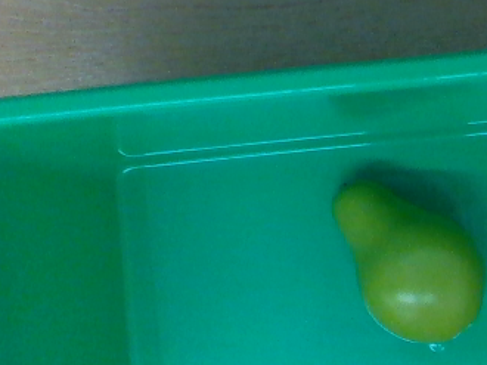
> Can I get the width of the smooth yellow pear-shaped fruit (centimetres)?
6
